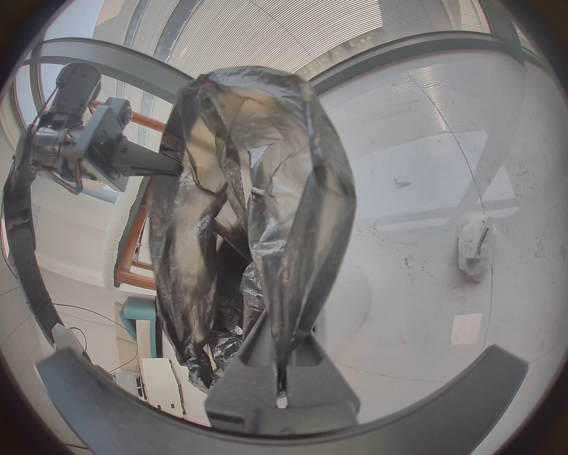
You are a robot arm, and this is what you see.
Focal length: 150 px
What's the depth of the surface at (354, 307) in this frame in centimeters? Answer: 28.6
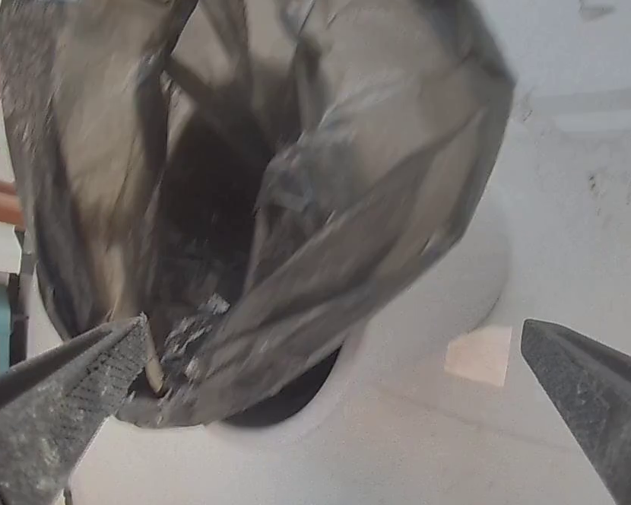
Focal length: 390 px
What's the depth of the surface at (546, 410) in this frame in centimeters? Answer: 32.1
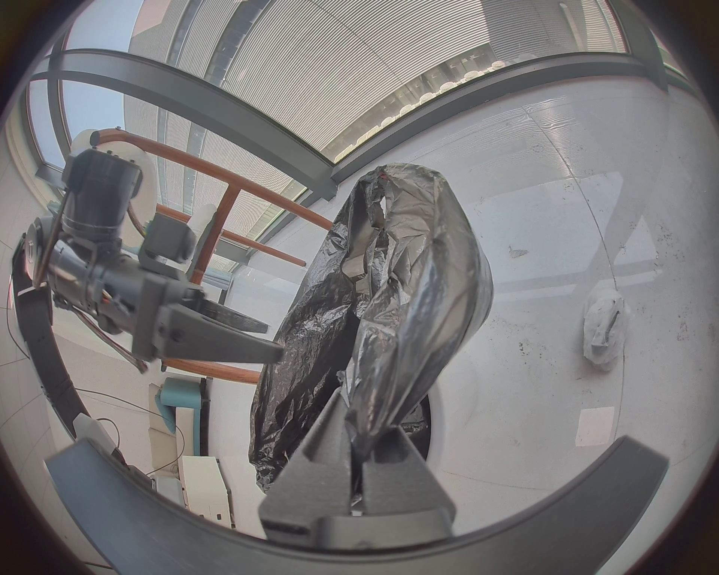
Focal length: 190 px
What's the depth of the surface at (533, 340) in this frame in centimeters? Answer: 23.3
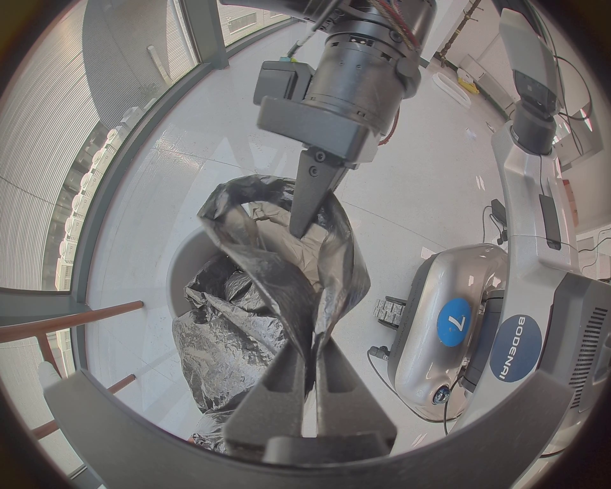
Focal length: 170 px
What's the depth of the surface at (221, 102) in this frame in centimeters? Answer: 52.3
